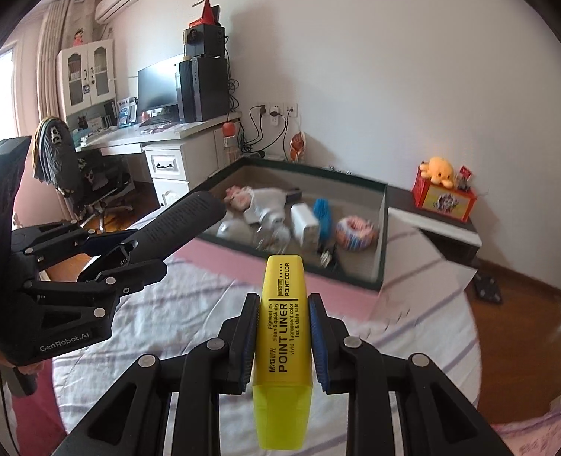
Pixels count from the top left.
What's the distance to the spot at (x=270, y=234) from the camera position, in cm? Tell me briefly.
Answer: Somewhere near 30.2 cm.
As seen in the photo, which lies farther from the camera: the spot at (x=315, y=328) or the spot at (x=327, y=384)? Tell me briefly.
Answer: Farther: the spot at (x=315, y=328)
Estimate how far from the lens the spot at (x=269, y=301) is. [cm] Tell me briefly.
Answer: 10.9 cm or so.
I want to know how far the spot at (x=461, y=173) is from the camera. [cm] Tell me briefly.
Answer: Depth: 97.8 cm.
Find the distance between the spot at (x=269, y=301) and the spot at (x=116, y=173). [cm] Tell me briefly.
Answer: Best guess: 198.3 cm.
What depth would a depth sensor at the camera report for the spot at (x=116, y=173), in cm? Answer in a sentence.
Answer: It's about 149.0 cm away.
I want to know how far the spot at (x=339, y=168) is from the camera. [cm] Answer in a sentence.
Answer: I'd estimate 131.0 cm.
